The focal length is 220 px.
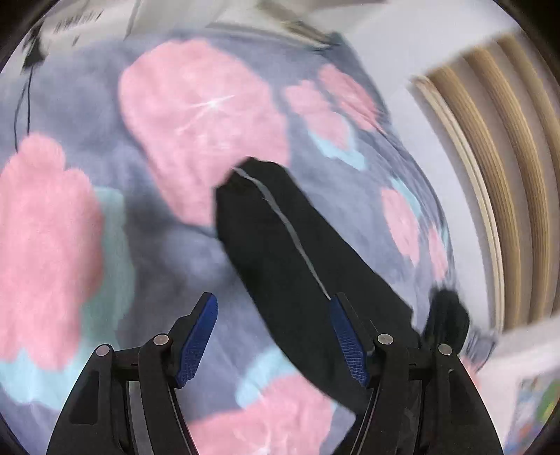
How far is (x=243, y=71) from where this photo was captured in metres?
0.34

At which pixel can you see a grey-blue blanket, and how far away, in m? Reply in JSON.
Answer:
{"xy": [168, 116], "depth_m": 0.225}

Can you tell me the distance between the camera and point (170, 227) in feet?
0.69

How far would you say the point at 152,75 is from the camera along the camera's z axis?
0.677 ft

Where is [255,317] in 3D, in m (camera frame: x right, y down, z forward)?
(-0.025, 0.092, 0.240)

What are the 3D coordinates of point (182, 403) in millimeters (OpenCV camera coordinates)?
(-96, 167, 158)

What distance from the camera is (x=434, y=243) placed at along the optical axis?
26.99 inches

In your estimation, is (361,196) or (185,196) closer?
(185,196)

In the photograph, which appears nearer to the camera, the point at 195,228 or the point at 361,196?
the point at 195,228

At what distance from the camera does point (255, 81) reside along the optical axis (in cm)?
35.5

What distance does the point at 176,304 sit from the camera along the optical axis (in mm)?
192

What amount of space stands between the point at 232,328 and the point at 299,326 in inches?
3.47

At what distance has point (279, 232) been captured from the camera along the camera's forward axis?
27.7cm

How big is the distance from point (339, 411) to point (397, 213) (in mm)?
508

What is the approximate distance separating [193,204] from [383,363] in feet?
0.77

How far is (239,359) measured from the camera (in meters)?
0.21

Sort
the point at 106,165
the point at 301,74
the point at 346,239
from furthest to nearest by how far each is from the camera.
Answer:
the point at 301,74, the point at 346,239, the point at 106,165

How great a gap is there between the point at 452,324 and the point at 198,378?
30.26 inches
